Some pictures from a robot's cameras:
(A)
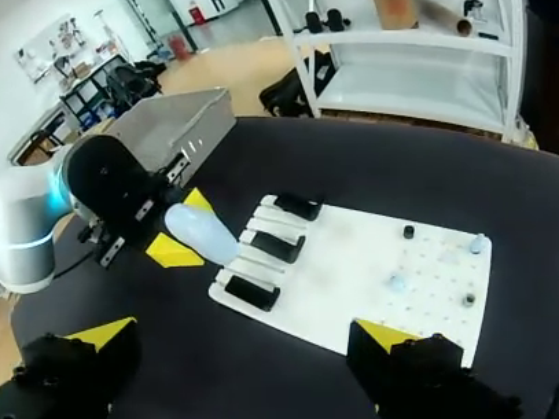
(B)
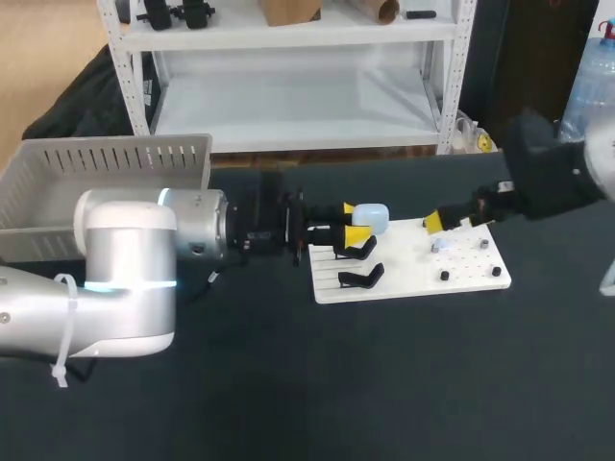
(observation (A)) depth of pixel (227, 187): 44.8 centimeters
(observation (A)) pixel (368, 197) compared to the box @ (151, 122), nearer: pixel (368, 197)
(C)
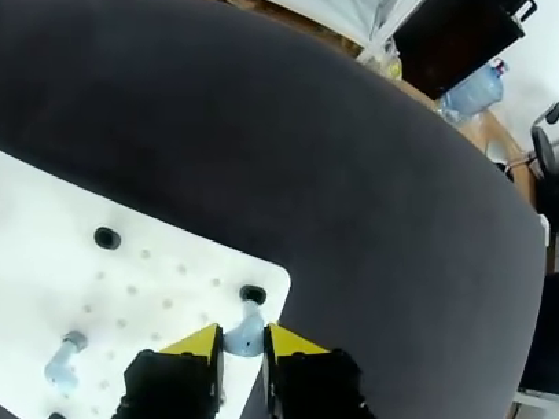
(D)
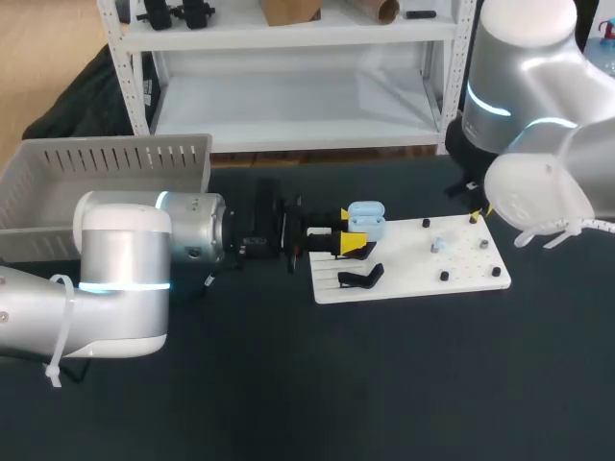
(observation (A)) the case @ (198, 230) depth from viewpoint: 18.4 centimeters
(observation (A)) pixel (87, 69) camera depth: 299.7 centimeters
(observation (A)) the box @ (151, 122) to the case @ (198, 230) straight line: 64.2 centimeters
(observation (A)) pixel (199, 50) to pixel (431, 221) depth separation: 349.8 centimeters
